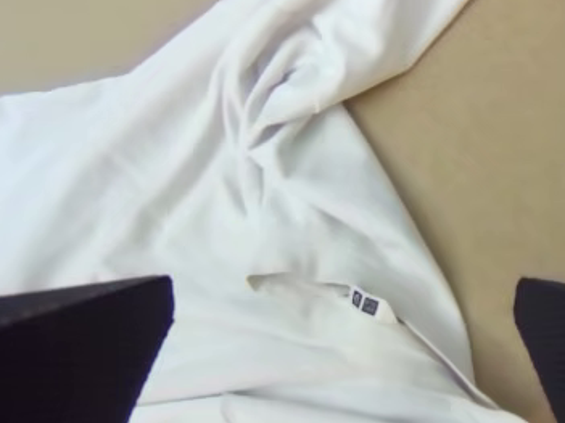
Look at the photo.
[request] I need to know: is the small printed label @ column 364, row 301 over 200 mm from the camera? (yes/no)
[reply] yes
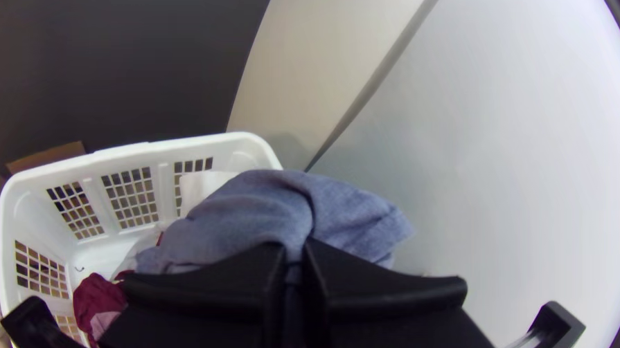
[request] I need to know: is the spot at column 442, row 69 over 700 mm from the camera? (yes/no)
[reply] no
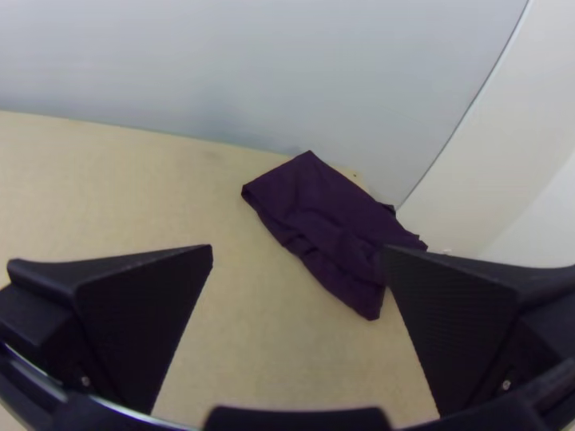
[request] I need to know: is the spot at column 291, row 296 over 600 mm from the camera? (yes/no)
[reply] no
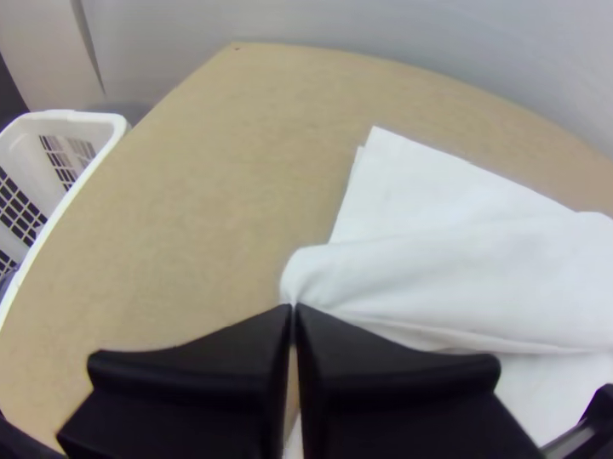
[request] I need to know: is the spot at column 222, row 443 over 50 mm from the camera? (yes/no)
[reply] no
